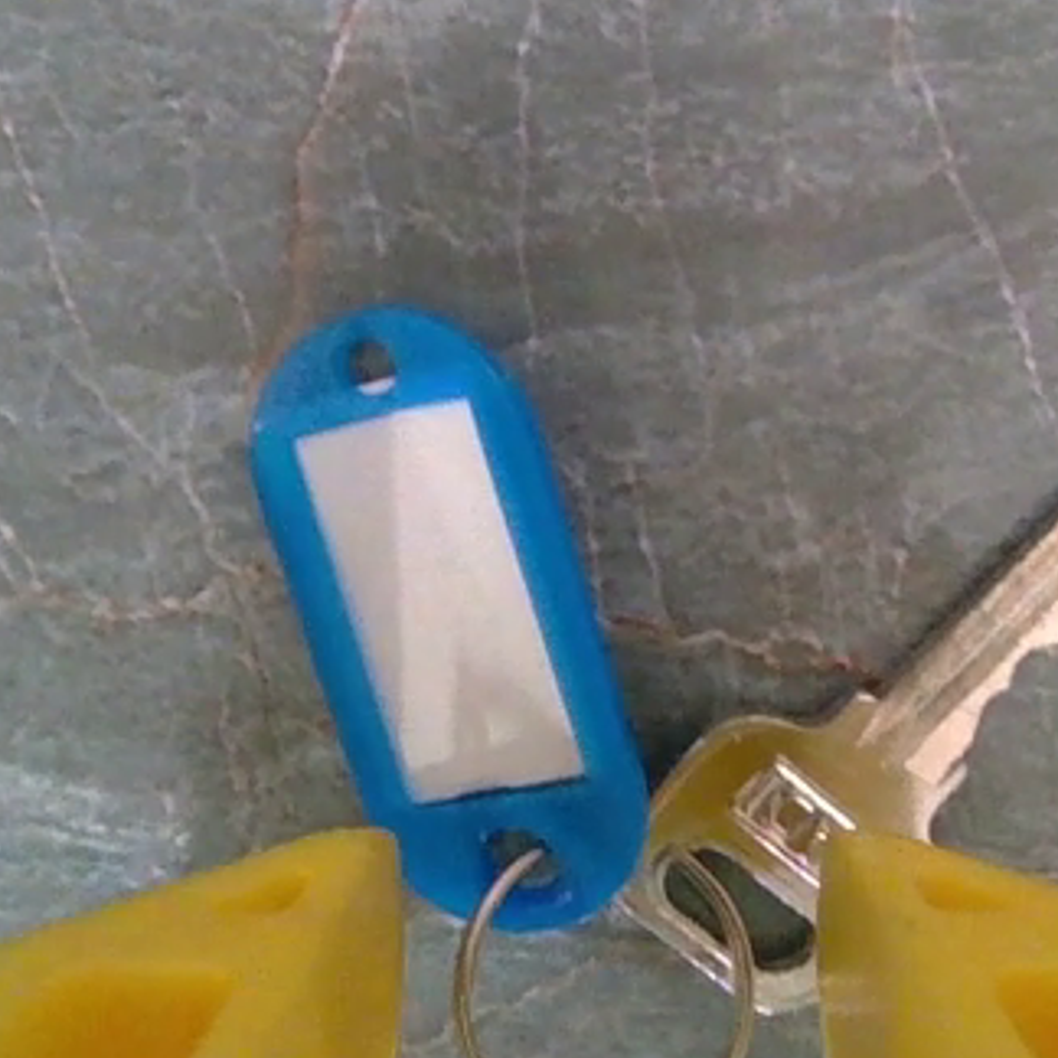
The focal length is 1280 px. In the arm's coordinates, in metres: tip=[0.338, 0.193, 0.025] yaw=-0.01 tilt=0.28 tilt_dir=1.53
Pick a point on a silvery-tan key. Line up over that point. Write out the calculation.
Silvery-tan key: at (958, 651)
Where the gripper would land: (615, 872)
Offset right in the picture ≈ 0.027 m
Offset up in the picture ≈ 0.015 m
Picture right, in the arm's axes = (cos(yaw), sin(yaw)) = (cos(-0.01), sin(-0.01)) = (1.000, -0.010)
Picture up, in the arm's axes = (-sin(yaw), cos(yaw)) = (0.010, 1.000)
Move = offset right * picture right + offset up * picture up = 0.027 * (1.000, -0.010) + 0.015 * (0.010, 1.000) = (0.027, 0.015) m
New position = tip + move = (0.338, 0.193) + (0.027, 0.015) = (0.365, 0.208) m
Distance to move = sqrt(0.027^2 + 0.015^2) = 0.031 m
Lined up to begin with (within 0.02 m)? 0.031 >= 0.02, so no
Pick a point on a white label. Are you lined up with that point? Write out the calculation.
White label: at (442, 609)
Where the gripper would land: (615, 872)
Offset right in the picture ≈ -0.012 m
Offset up in the picture ≈ 0.020 m
Picture right, in the arm's axes = (cos(yaw), sin(yaw)) = (cos(-0.01), sin(-0.01)) = (1.000, -0.010)
Picture up, in the arm's axes = (-sin(yaw), cos(yaw)) = (0.010, 1.000)
Move = offset right * picture right + offset up * picture up = -0.012 * (1.000, -0.010) + 0.020 * (0.010, 1.000) = (-0.012, 0.020) m
New position = tip + move = (0.338, 0.193) + (-0.012, 0.020) = (0.326, 0.213) m
Distance to move = sqrt((-0.012)^2 + 0.020^2) = 0.023 m
Lined up (within 0.02 m)? 0.023 >= 0.02, so no
